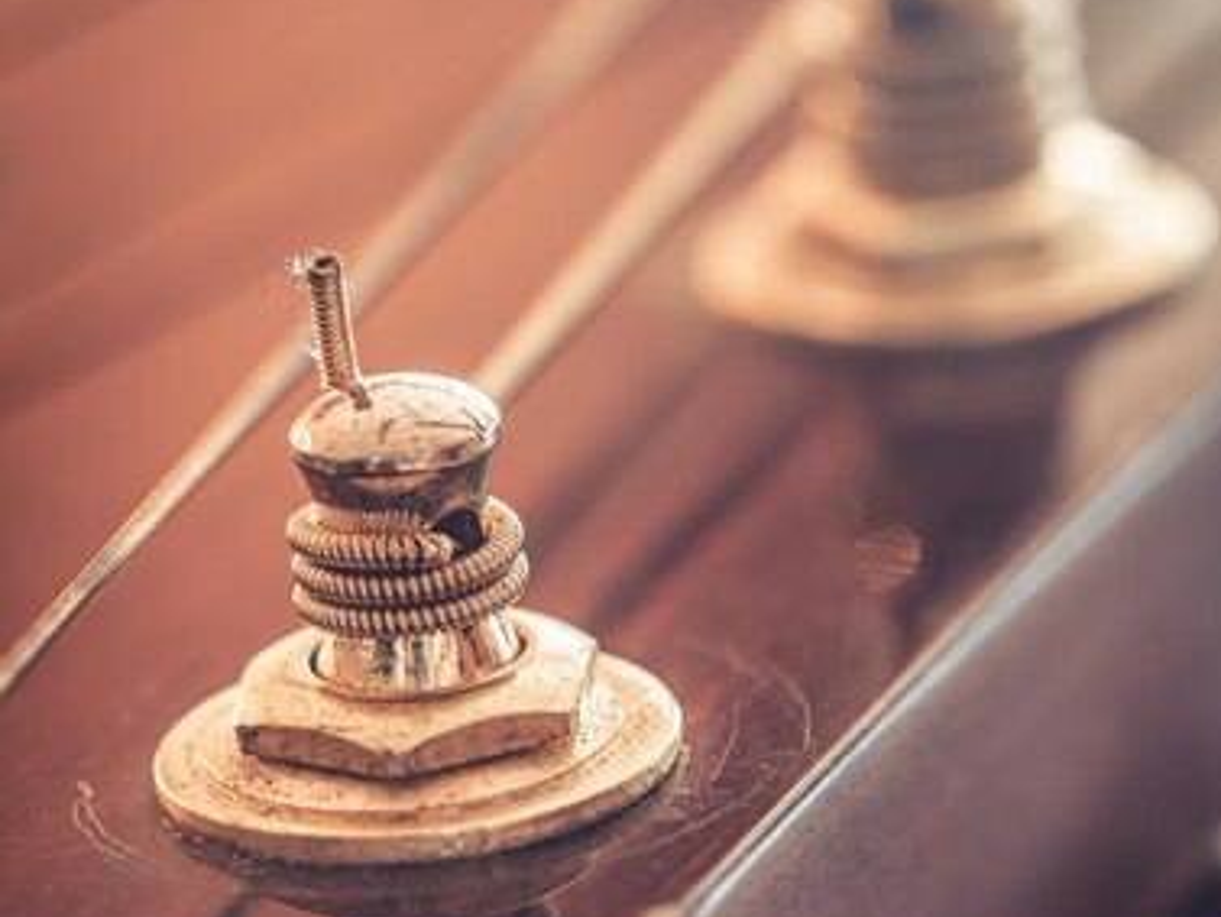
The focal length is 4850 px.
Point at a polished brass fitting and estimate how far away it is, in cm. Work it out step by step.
Pixel: (409, 652)
Edge pixels: (338, 257), (435, 853)
Apparent span = sqrt((435 - 338)^2 + (853 - 257)^2) = 604 px
Actual span: about 1.8 cm
Depth = focal length * actual span / apparent span = 4850 * 1.8 / 604 = 14.5 cm
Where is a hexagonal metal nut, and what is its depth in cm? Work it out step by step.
Pixel: (419, 720)
Edge pixels: (234, 727), (587, 688)
Apparent span = sqrt((587 - 234)^2 + (727 - 688)^2) = 355 px
Actual span: about 1.0 cm
Depth = focal length * actual span / apparent span = 4850 * 1.0 / 355 = 13.7 cm
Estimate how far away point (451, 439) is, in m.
0.140
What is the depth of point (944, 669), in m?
0.153
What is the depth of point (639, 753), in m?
0.143
